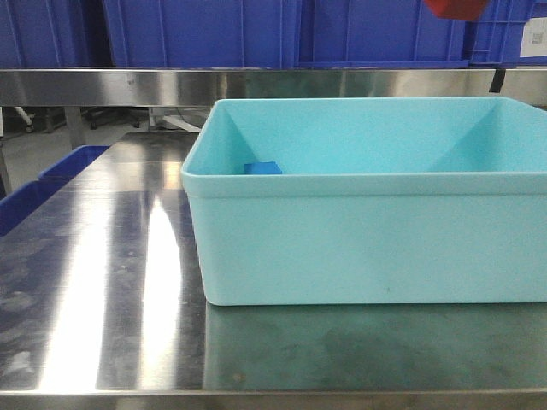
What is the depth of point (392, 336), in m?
0.300
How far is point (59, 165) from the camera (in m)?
1.306
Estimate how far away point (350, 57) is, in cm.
84.7
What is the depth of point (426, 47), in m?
0.841
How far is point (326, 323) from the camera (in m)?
0.295
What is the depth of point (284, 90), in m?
0.687
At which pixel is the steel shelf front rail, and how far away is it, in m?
(114, 87), 0.686 m
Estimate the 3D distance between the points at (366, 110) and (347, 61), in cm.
42.3
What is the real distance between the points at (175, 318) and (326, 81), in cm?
51.0
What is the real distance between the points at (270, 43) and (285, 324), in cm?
57.6
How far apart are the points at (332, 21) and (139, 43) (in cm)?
37.2
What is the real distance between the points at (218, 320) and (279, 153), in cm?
24.0
